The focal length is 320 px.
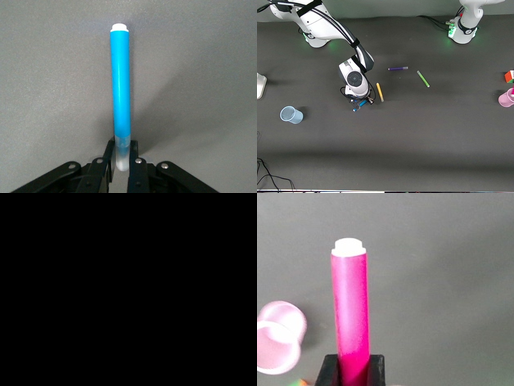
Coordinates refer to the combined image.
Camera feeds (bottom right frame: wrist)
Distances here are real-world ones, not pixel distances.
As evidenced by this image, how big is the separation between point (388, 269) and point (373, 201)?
4.88 inches

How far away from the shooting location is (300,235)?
0.543m

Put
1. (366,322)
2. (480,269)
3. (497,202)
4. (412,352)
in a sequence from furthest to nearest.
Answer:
(412,352)
(480,269)
(497,202)
(366,322)

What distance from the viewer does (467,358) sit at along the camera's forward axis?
2.131ft

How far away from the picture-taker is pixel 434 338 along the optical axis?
0.630m

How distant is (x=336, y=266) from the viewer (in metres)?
0.132

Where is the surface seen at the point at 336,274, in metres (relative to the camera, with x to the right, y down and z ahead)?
(-0.021, -0.007, 0.134)

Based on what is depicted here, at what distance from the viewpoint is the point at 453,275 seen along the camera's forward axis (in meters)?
0.590

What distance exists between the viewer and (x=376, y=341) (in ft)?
2.039

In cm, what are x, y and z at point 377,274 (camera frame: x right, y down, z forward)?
(-1.4, -2.8, 57.8)

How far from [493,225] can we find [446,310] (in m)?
0.178

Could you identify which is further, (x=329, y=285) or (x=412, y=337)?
(x=412, y=337)

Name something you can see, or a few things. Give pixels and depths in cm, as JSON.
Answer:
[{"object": "pink marker", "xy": [350, 314], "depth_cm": 13.8}, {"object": "pink cup", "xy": [273, 337], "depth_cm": 54.8}]

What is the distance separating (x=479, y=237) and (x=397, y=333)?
236 millimetres

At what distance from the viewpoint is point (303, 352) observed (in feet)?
2.022

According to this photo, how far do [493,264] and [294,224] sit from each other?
0.367m

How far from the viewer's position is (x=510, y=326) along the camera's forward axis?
0.633 metres
